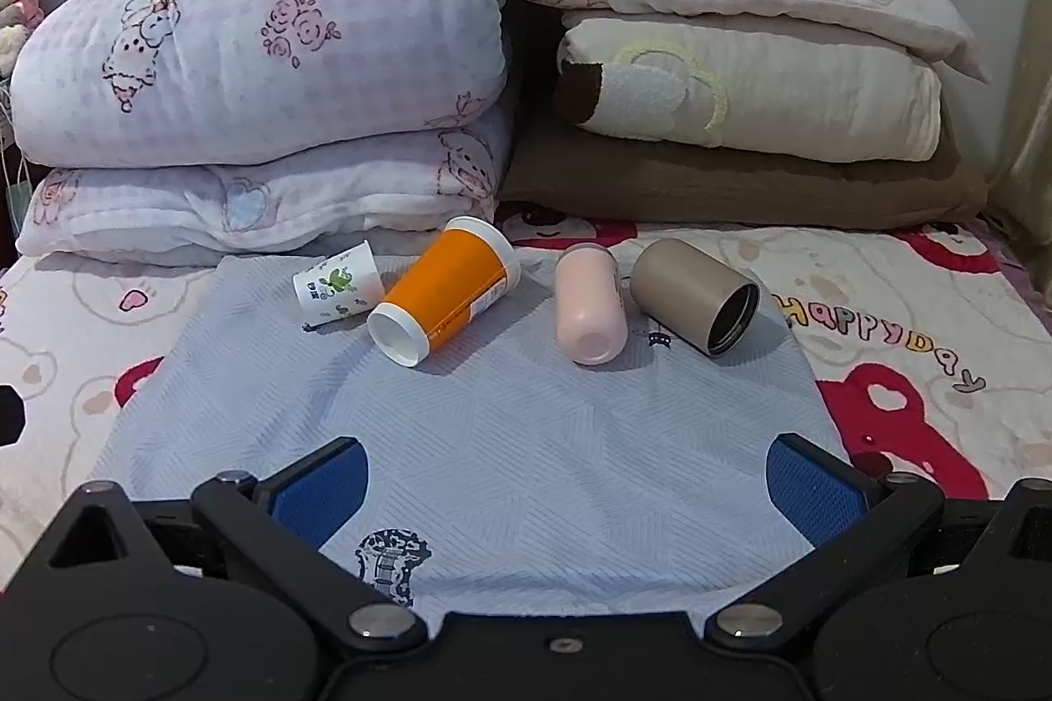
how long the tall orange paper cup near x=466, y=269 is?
I make the tall orange paper cup near x=466, y=269 about 15.0 cm.
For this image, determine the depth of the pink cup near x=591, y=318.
The depth is 50.7 cm.
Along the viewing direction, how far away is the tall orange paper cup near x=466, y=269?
Roughly 54.0 cm.
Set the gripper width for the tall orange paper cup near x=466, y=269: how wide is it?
It measures about 7.0 cm.
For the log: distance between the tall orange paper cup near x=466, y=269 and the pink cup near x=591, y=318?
Close to 12.0 cm.
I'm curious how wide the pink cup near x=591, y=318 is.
roughly 5.7 cm
